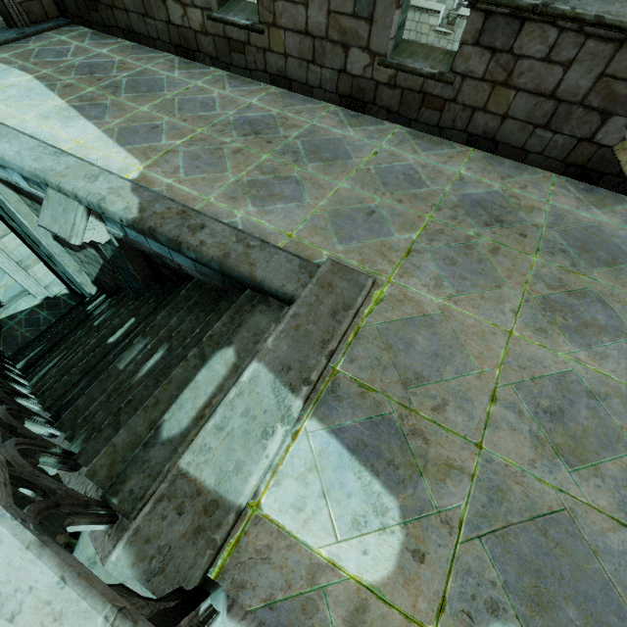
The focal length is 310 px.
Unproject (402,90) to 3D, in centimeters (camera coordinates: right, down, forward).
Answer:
(135, -340, 478)

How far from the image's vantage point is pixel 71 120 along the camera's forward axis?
4.76 meters

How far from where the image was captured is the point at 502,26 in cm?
379

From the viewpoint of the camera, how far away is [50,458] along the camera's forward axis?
102 inches

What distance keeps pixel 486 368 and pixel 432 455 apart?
97 centimetres

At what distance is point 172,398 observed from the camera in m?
2.87

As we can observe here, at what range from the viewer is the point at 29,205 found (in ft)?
20.3

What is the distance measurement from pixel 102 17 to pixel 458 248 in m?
8.51

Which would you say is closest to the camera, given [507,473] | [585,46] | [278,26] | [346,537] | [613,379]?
[346,537]

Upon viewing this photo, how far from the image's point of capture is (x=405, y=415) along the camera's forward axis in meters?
2.56

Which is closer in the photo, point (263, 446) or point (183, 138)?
point (263, 446)

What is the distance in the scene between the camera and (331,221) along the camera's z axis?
3.80 m

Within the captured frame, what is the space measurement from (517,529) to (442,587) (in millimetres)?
671

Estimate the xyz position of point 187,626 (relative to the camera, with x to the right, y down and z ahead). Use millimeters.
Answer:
(-588, 1463, 1465)

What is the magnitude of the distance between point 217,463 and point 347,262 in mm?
2302

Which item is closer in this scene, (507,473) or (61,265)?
(507,473)

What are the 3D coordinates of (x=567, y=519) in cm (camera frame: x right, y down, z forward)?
(180, 146, 221)

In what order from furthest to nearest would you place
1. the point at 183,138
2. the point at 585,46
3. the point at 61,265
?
the point at 61,265 → the point at 183,138 → the point at 585,46

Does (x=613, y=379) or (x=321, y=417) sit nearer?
(x=321, y=417)

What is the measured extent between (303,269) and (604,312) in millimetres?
3151

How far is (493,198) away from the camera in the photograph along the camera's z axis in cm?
420

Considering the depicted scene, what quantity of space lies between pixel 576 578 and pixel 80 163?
631 cm

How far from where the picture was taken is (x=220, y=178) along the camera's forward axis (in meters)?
4.16
